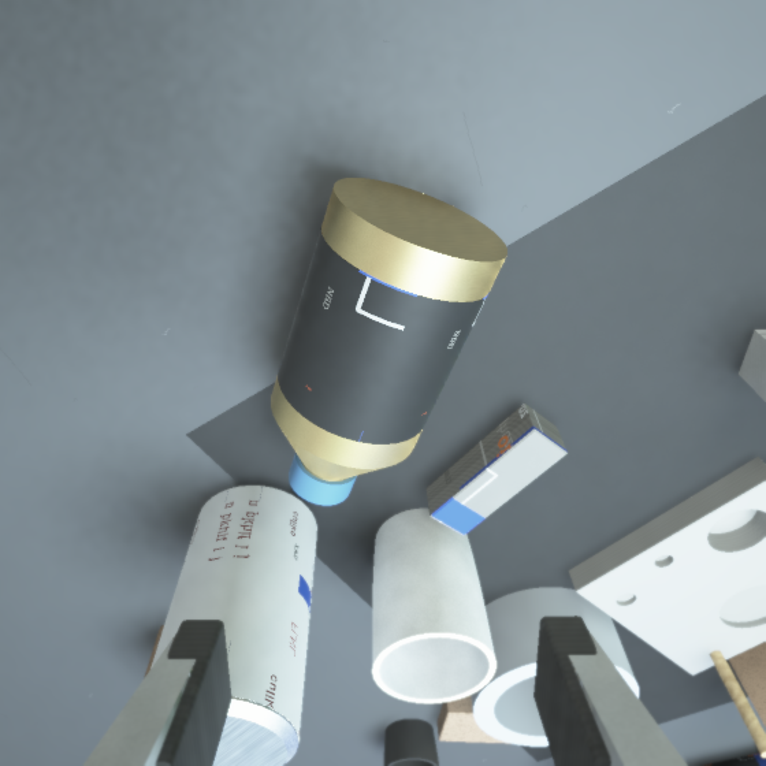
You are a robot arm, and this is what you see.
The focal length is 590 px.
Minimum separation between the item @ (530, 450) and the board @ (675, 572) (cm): 9
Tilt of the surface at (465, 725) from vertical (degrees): 90
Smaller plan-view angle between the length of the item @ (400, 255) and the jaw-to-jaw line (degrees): 71
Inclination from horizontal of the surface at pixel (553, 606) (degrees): 90
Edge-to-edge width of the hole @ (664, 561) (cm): 1
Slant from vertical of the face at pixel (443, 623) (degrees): 0
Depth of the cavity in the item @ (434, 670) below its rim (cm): 7
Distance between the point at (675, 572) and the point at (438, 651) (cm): 15
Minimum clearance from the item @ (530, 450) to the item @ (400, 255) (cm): 5
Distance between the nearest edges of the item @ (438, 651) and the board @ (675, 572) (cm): 7
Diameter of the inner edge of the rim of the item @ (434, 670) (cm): 5
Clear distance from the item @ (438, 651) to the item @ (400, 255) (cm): 6
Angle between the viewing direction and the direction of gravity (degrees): 34
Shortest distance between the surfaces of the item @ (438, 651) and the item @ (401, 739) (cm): 17
